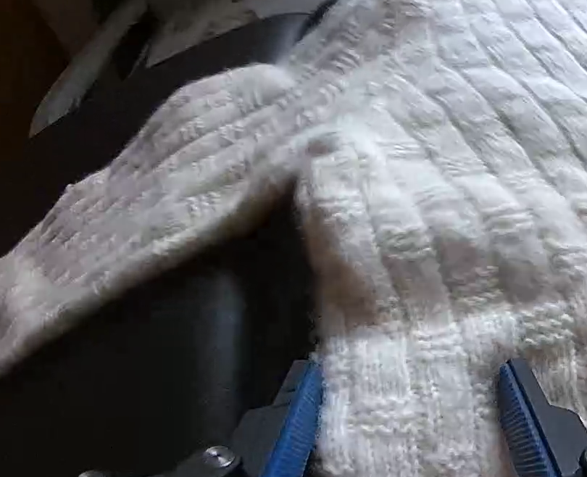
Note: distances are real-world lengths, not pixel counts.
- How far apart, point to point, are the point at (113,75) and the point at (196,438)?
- 75 centimetres.
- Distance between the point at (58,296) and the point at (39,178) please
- 23 centimetres.
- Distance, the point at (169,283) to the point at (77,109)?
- 37 centimetres.
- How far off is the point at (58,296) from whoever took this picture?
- 22 centimetres.
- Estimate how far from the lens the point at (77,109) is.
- 46 centimetres.
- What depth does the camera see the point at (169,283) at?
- 20 centimetres.
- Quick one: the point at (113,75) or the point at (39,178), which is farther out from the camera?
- The point at (113,75).
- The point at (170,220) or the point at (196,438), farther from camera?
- The point at (170,220).
